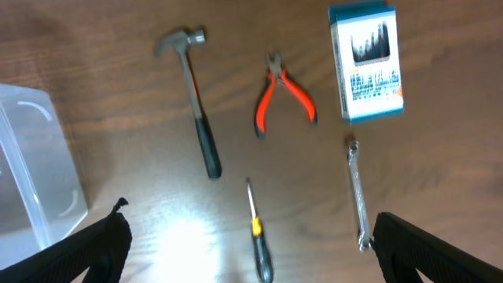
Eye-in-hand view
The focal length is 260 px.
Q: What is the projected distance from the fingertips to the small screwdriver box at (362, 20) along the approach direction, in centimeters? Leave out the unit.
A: 27
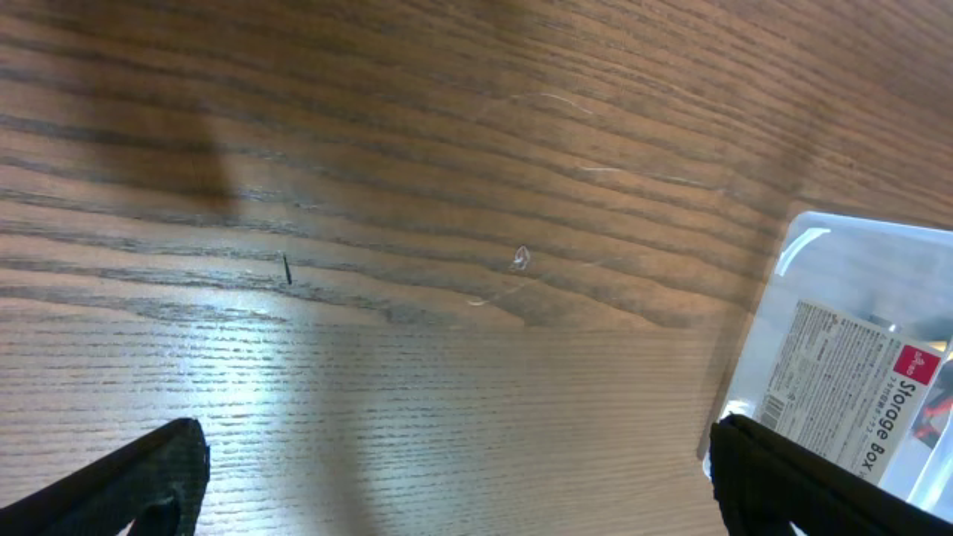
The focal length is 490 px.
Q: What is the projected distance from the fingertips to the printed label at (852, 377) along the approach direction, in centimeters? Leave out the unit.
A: 10
